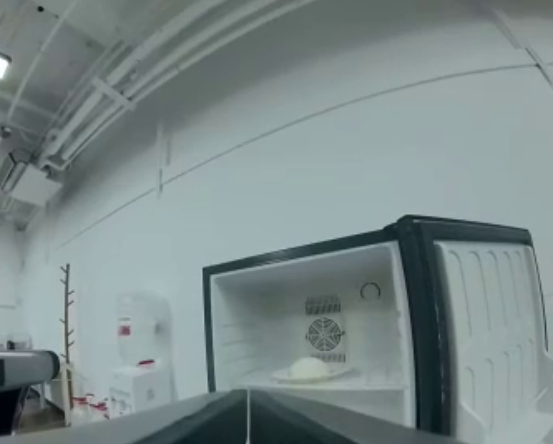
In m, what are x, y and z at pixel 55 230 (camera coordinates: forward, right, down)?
(2.720, -3.026, 0.001)

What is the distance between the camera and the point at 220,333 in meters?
0.487

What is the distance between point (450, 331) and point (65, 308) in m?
2.683

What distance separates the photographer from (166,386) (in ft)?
3.915

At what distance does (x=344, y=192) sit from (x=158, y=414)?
118.4cm

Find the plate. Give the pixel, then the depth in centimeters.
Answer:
(334, 373), 45.2 centimeters

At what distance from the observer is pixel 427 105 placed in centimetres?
113.2

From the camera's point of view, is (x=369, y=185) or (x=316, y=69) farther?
(x=316, y=69)

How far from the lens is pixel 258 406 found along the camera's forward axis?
88 millimetres

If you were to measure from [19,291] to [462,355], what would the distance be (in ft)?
19.803

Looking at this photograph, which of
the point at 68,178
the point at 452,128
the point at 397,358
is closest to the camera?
the point at 397,358

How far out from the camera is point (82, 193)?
2.522 m

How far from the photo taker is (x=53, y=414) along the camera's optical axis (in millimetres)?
1597

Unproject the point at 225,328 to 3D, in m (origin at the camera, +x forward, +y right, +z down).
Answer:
(0.502, -0.111, 0.230)

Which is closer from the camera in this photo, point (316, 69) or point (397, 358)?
point (397, 358)

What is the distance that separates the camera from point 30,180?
2.280m

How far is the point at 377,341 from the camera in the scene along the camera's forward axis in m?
0.517

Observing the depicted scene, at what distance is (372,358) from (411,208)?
71.8 centimetres
